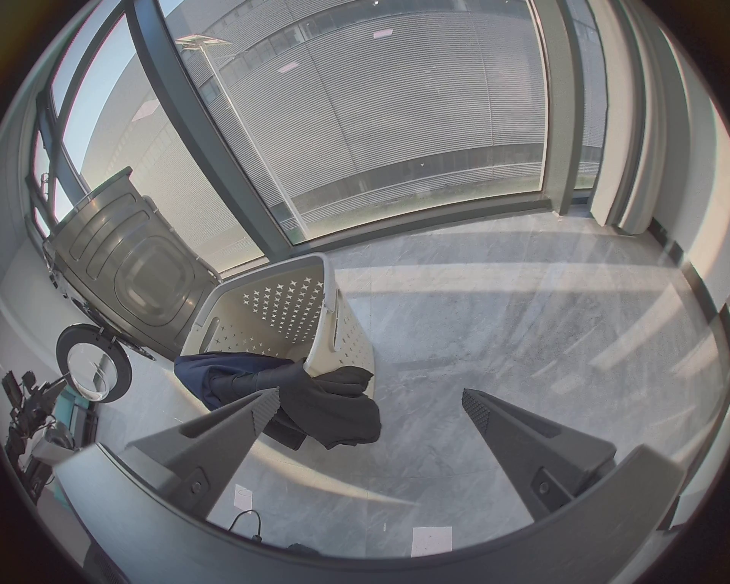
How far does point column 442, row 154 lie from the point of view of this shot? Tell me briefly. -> It's 715 mm away.
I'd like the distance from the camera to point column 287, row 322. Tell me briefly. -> Somewhere near 569 mm.
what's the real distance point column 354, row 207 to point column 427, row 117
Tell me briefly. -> Straight line: 520 mm.
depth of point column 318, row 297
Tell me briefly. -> Roughly 476 mm.
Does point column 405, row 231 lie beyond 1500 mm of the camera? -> no
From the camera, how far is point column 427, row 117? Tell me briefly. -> Maybe 604 mm.
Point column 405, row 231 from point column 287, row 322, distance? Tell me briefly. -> It comes to 677 mm.
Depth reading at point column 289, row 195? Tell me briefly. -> 877 mm.
